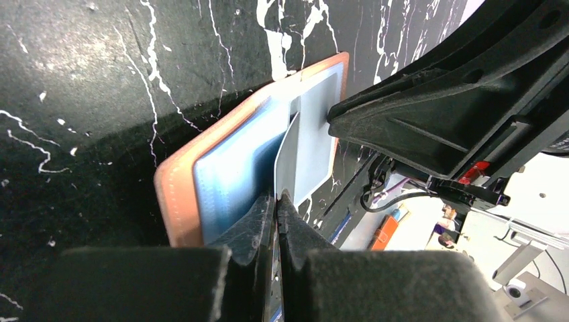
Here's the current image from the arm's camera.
<question>For my depth test, please say which of the spot at pixel 160,198 and the sleeves @ 228,181 is the farther object.</question>
<answer>The sleeves @ 228,181.</answer>
<question>Is the spot at pixel 62,121 farther from the camera than the open card holder @ 176,191, or is it the other way around?</question>
<answer>The open card holder @ 176,191.</answer>
<question>how far apart the open card holder @ 176,191 and the sleeves @ 228,181</question>
<answer>1.0 in.</answer>
<question>Has the spot at pixel 284,60 got more than 10 in of space between it and the camera?</question>
<answer>No.</answer>
